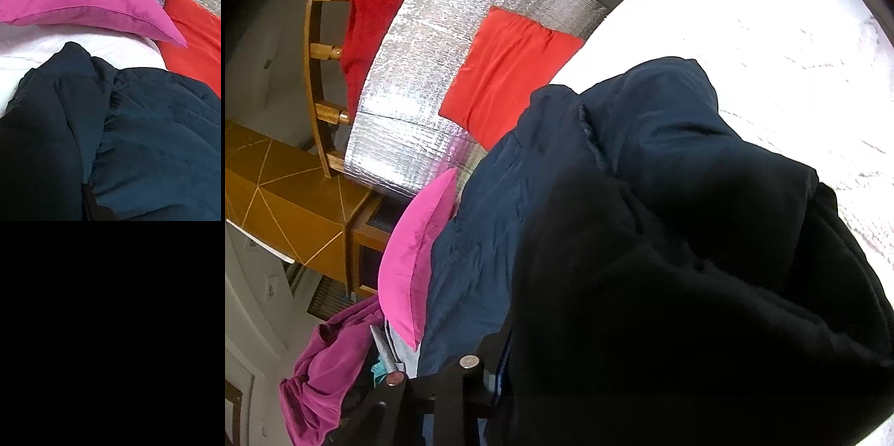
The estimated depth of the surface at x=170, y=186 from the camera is 17.4 centimetres.
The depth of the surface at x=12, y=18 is 24.8 centimetres.
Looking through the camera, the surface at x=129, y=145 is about 18.6 centimetres away.
